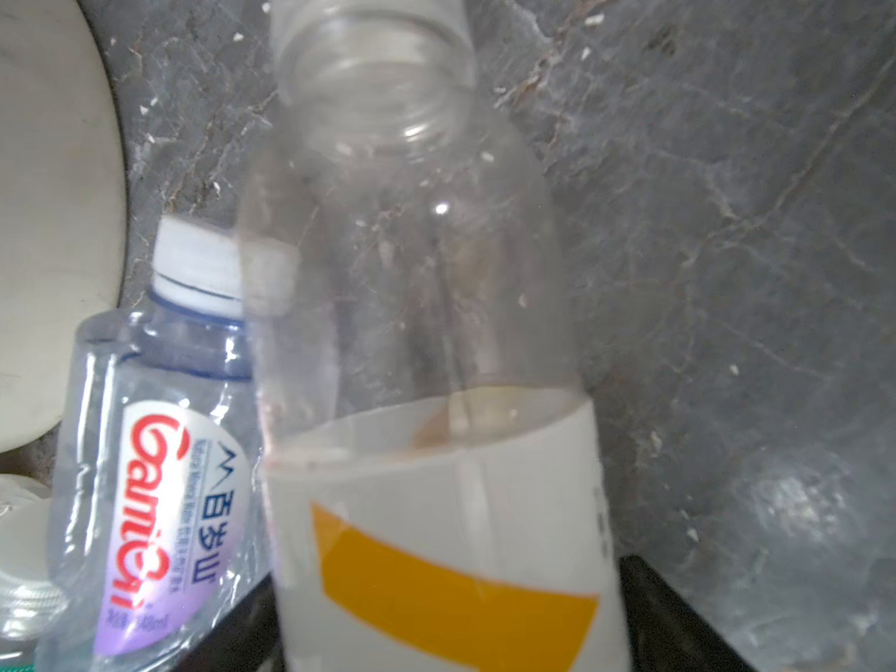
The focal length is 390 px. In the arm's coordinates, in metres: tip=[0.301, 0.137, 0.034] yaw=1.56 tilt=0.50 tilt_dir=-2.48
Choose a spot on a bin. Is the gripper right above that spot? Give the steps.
Bin: pixel (9, 240)
Spot straight below the gripper: (486, 519)
Offset right in the picture ≈ -0.141 m
Offset up in the picture ≈ 0.079 m
Picture right, in the arm's axes = (cos(yaw), sin(yaw)) = (cos(1.56), sin(1.56)) = (0.011, 1.000)
Picture up, in the arm's axes = (-sin(yaw), cos(yaw)) = (-1.000, 0.011)
Move = offset right * picture right + offset up * picture up = -0.141 * (0.011, 1.000) + 0.079 * (-1.000, 0.011) = (-0.081, -0.140) m
New position = tip + move = (0.301, 0.137) + (-0.081, -0.140) = (0.220, -0.003) m
Length of the move = sqrt((-0.081)^2 + (-0.140)^2) = 0.162 m
Lined up (within 0.02 m)? 0.162 >= 0.02, so no
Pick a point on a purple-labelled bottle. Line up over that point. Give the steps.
Purple-labelled bottle: pixel (160, 483)
Spot straight below the gripper: (486, 519)
Offset right in the picture ≈ -0.061 m
Offset up in the picture ≈ 0.023 m
Picture right, in the arm's axes = (cos(yaw), sin(yaw)) = (cos(1.56), sin(1.56)) = (0.011, 1.000)
Picture up, in the arm's axes = (-sin(yaw), cos(yaw)) = (-1.000, 0.011)
Move = offset right * picture right + offset up * picture up = -0.061 * (0.011, 1.000) + 0.023 * (-1.000, 0.011) = (-0.024, -0.061) m
New position = tip + move = (0.301, 0.137) + (-0.024, -0.061) = (0.277, 0.076) m
Length of the move = sqrt((-0.024)^2 + (-0.061)^2) = 0.066 m
Lined up before the move (within 0.02 m)? 0.066 >= 0.02, so no
